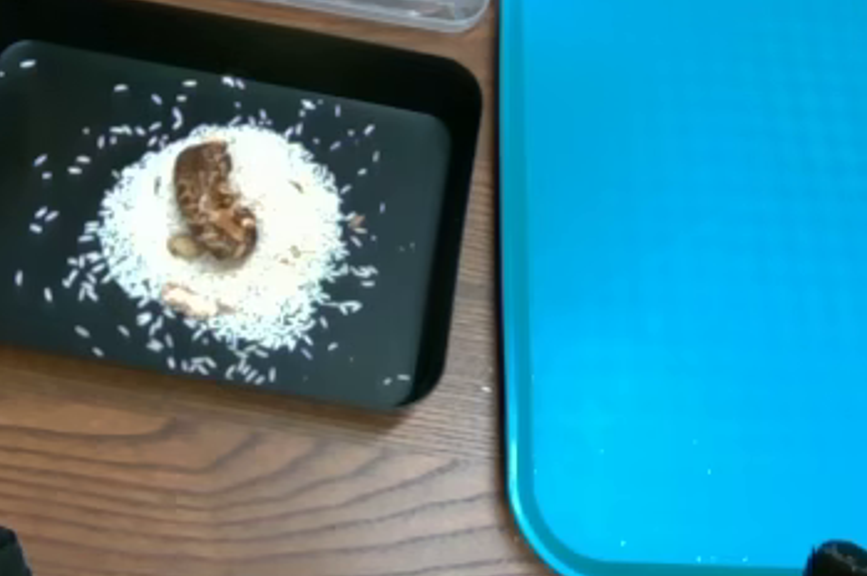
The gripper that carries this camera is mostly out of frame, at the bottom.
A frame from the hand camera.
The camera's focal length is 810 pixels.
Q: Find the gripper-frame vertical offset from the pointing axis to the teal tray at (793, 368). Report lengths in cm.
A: down 14.6 cm
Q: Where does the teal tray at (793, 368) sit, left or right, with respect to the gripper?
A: right
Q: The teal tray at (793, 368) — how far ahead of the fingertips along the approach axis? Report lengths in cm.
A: 28.1 cm
